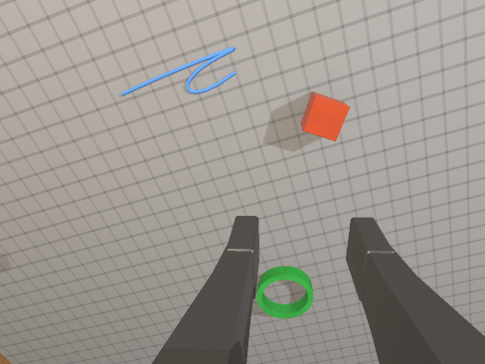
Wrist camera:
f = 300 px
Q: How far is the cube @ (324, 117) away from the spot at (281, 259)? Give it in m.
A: 0.241 meters
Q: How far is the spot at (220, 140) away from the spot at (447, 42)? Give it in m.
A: 0.296 meters
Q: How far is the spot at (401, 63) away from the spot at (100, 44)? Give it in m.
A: 0.355 meters
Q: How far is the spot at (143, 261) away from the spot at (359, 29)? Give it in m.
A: 0.453 meters
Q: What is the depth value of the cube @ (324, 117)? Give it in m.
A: 0.343 meters
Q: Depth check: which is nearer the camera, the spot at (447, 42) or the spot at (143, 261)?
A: the spot at (447, 42)
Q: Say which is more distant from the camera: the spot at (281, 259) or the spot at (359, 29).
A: the spot at (281, 259)
